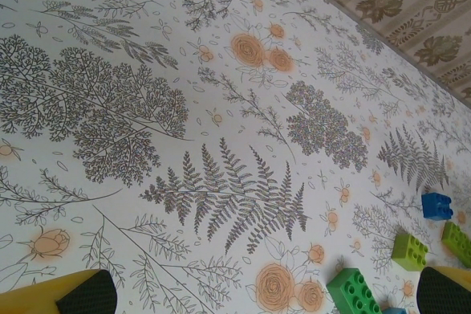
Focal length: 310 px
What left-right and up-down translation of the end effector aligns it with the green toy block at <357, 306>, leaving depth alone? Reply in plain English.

Translate 90 mm to the right and 173 mm down.

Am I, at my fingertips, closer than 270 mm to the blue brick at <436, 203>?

no

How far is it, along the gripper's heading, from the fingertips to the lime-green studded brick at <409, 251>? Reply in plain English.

Estimated 205 mm.

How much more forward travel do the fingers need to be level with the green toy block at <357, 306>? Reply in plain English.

Close to 138 mm.

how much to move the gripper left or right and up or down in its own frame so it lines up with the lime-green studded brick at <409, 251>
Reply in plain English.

Aligning the claw with the lime-green studded brick at <409, 251> in the gripper frame takes 167 mm to the right and 165 mm down.

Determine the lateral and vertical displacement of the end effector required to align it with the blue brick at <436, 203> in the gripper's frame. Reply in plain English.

The in-plane displacement from the gripper axis to the blue brick at <436, 203> amounts to 226 mm to the right and 145 mm down.

